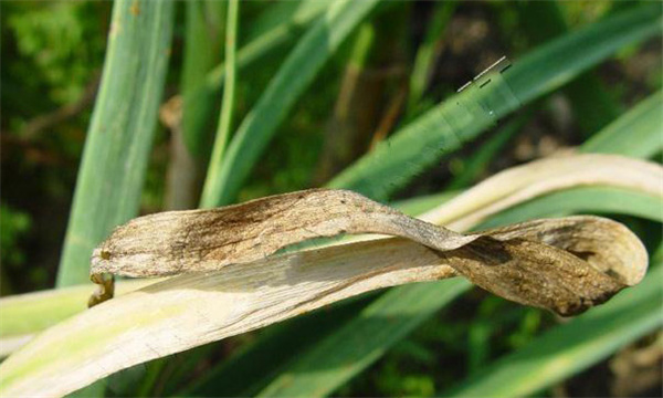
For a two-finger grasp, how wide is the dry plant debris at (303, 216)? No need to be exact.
0.02 meters.
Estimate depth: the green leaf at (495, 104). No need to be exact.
0.46 meters.
